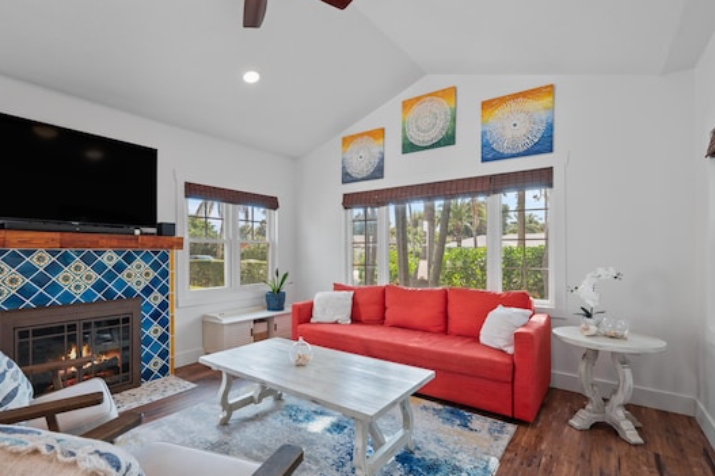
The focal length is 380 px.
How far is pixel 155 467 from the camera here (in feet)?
4.35

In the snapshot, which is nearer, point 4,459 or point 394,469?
point 4,459

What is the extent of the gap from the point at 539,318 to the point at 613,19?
212cm

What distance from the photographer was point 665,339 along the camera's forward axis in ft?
9.99

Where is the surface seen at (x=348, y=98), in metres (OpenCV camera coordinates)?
(-0.12, -1.52, 4.22)

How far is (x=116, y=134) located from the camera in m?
3.44

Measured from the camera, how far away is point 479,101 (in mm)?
3901

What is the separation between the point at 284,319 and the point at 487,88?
3.33m

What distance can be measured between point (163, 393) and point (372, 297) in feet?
7.26

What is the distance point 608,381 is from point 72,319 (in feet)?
14.5

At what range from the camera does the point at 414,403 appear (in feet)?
9.84

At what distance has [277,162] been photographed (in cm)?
510

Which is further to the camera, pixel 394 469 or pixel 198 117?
pixel 198 117

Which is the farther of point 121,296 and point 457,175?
point 457,175

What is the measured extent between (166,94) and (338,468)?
339cm

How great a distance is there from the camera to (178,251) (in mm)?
3885

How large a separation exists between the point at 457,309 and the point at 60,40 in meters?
3.81

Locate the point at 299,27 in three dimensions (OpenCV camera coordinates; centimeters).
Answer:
(-48, -167, 308)

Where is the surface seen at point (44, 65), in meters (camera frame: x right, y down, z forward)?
(-2.38, -1.30, 2.76)

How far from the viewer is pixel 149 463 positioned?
135 centimetres

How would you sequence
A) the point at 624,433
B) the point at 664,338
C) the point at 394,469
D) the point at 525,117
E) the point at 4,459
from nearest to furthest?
1. the point at 4,459
2. the point at 394,469
3. the point at 624,433
4. the point at 664,338
5. the point at 525,117

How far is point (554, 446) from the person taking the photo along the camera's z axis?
240 cm

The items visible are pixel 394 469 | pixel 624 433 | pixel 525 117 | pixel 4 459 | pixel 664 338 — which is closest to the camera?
pixel 4 459
